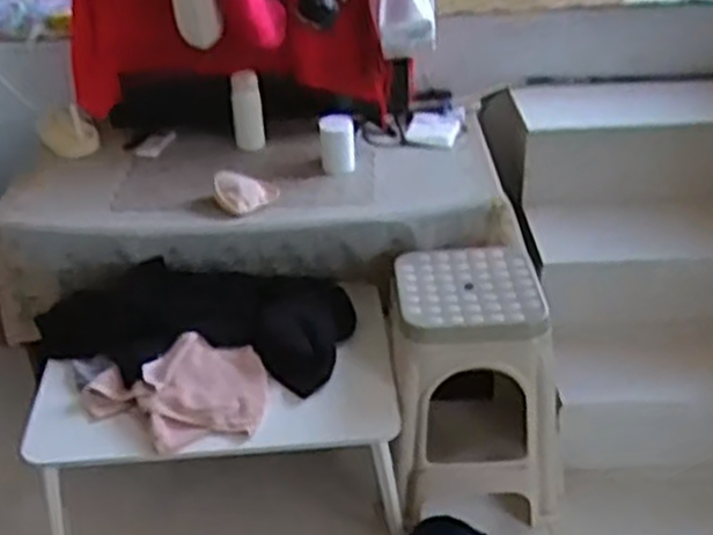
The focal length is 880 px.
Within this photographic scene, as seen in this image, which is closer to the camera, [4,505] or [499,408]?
[499,408]

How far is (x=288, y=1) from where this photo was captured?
197.3 cm

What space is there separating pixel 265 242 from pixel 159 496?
0.612 metres

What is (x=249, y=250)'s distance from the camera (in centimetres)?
188.8

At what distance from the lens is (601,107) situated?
246.7 cm

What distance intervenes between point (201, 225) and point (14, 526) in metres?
1.274

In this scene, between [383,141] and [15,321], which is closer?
[15,321]

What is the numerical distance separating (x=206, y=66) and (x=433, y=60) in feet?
2.322

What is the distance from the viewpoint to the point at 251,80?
82.13 inches

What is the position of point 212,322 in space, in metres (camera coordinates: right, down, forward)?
(-0.301, 0.115, 1.837)

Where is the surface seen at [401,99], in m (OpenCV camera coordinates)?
(0.110, -0.417, 2.199)

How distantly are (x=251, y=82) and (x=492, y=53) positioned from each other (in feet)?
2.386

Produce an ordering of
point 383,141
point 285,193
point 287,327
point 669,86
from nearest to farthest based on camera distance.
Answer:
1. point 287,327
2. point 285,193
3. point 383,141
4. point 669,86

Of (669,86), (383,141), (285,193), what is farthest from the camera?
(669,86)

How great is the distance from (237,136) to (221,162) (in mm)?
122

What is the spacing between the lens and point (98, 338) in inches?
75.19

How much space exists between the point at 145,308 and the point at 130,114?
21.84 inches

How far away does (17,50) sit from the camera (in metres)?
2.231

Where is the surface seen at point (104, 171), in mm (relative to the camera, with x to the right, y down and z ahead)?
(-598, -227, 2076)

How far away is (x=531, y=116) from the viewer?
2508 mm

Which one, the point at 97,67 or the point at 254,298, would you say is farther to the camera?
the point at 97,67

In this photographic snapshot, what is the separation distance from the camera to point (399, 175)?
204.7cm

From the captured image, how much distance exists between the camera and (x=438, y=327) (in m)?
1.687
